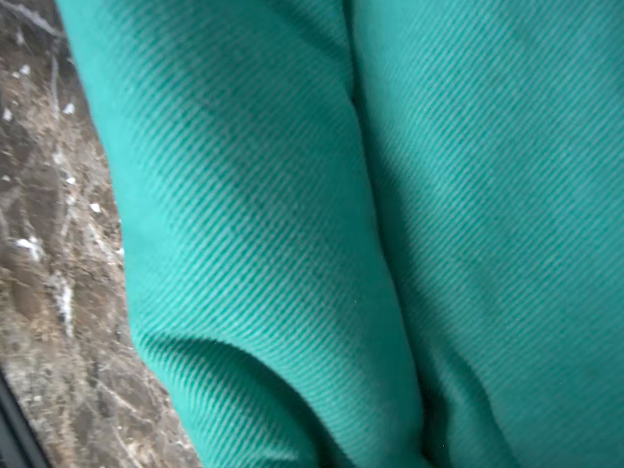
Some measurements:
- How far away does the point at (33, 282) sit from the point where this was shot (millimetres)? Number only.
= 214
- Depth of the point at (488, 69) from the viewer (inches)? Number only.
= 3.0
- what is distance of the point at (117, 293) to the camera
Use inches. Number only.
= 7.1
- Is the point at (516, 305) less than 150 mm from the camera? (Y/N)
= Y
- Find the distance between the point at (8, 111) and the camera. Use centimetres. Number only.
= 22.5
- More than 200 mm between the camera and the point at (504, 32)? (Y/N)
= N
